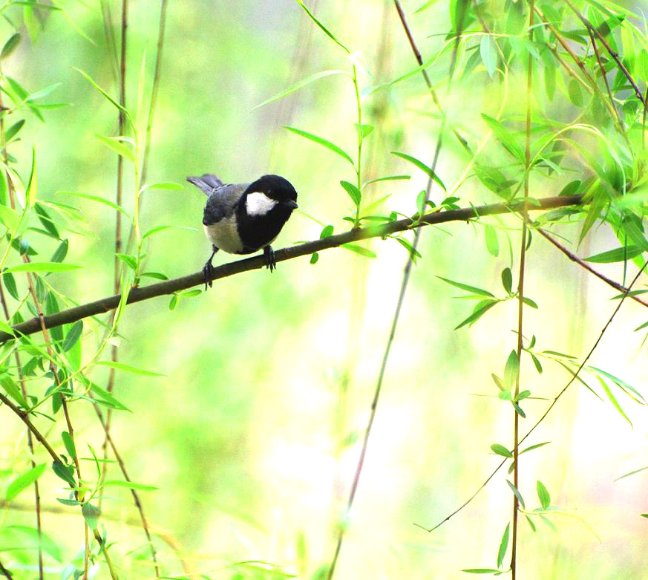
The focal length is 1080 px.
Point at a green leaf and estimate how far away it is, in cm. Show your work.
Position in the image: (299, 86)
Opposite edges: (252, 108), (344, 70)
Size in pixels = √((344 - 252)² + (108 - 70)²) = 100 px
Real size ≈ 6.3 cm
Distance from the camera = focal length × real size / size in pixels = 1080 × 6.3 / 100 = 68.0 cm
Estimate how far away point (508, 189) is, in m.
0.728
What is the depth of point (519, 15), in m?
0.733
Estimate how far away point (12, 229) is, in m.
0.697
